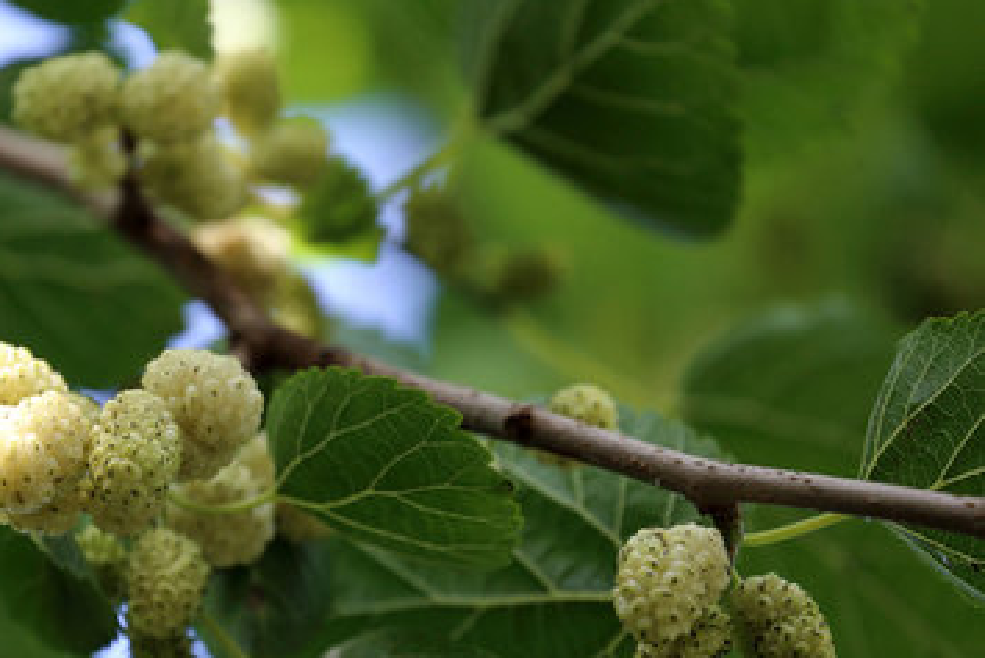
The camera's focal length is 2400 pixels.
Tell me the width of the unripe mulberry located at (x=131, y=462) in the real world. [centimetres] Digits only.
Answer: 1.1
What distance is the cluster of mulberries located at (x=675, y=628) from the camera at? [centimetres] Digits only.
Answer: 29.3
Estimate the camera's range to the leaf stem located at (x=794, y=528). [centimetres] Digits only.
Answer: 31.3
